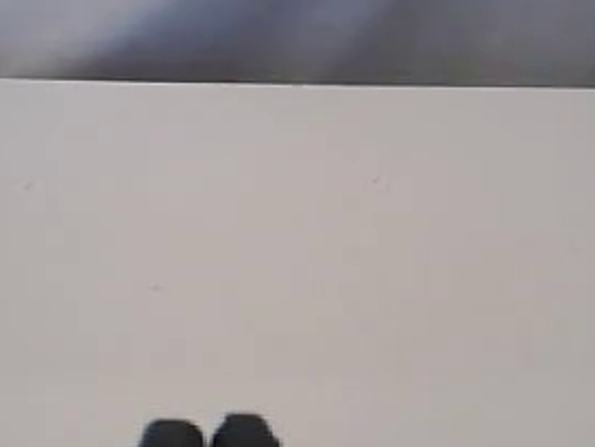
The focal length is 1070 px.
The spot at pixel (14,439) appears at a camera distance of 39.2 cm.
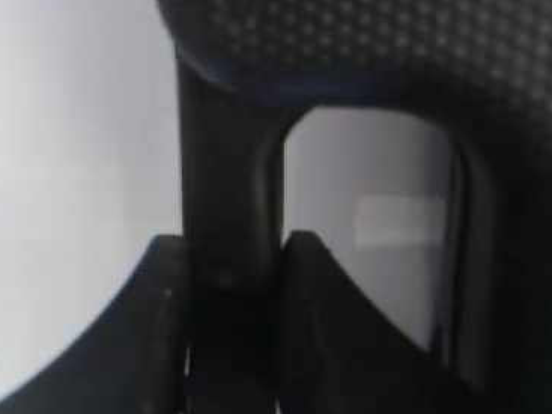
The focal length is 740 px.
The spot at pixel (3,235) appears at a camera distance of 18.6 cm.
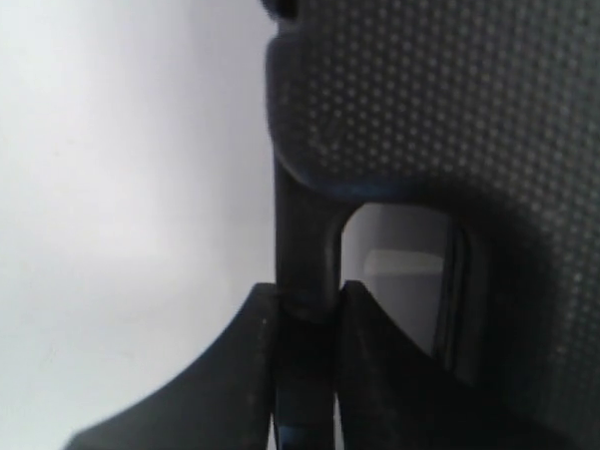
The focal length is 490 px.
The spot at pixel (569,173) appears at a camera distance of 8.3 cm.
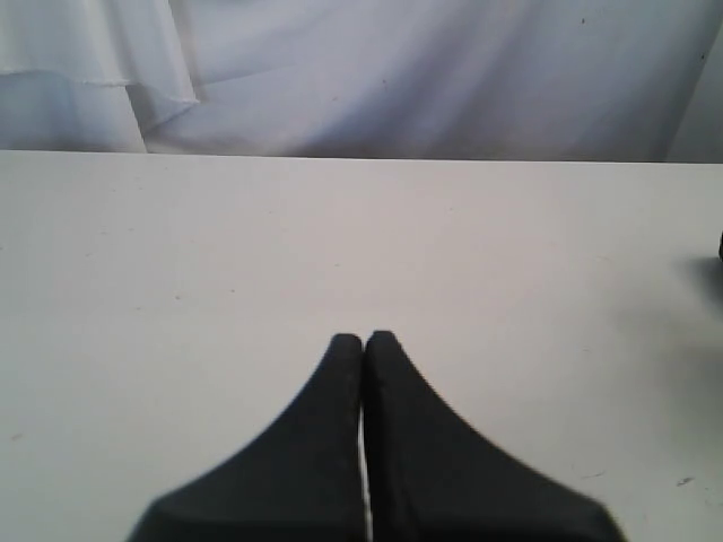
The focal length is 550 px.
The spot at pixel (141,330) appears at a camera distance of 41.4 cm.
